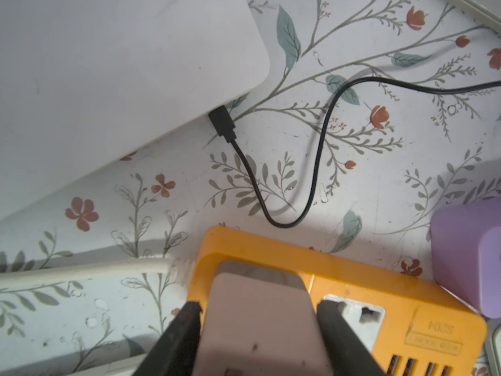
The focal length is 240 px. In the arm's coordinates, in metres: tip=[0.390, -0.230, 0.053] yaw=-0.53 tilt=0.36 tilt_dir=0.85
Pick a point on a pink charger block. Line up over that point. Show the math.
Pink charger block: pixel (260, 345)
Spot straight below the gripper: (265, 313)
Offset right in the image ≈ -0.003 m
Offset up in the image ≈ 0.012 m (as if seen from straight overhead; perspective puts the point's pixel below the landing spot)
Image right, in the arm's axes = (cos(yaw), sin(yaw)) = (cos(-0.53), sin(-0.53)) = (0.863, -0.506)
Image up, in the arm's axes = (-sin(yaw), cos(yaw)) = (0.506, 0.863)
Move = offset right * image right + offset up * image up = -0.003 * (0.863, -0.506) + 0.012 * (0.506, 0.863) = (0.003, 0.012) m
Goal = tip + move = (0.390, -0.230) + (0.003, 0.012) = (0.393, -0.218) m
Distance to move = sqrt(0.003^2 + 0.012^2) = 0.012 m
Lined up before the move (within 0.02 m)? 0.012 < 0.02, so yes
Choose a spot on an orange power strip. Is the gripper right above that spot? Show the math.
Orange power strip: pixel (403, 310)
Spot straight below the gripper: (265, 313)
Offset right in the image ≈ 0.070 m
Offset up in the image ≈ -0.015 m
Image right, in the arm's axes = (cos(yaw), sin(yaw)) = (cos(-0.53), sin(-0.53)) = (0.863, -0.506)
Image up, in the arm's axes = (-sin(yaw), cos(yaw)) = (0.506, 0.863)
Move = offset right * image right + offset up * image up = 0.070 * (0.863, -0.506) + (-0.015) * (0.506, 0.863) = (0.053, -0.048) m
Goal = tip + move = (0.390, -0.230) + (0.053, -0.048) = (0.443, -0.278) m
Distance to move = sqrt(0.053^2 + (-0.048)^2) = 0.072 m
Lined up (within 0.02 m)? 0.072 >= 0.02, so no
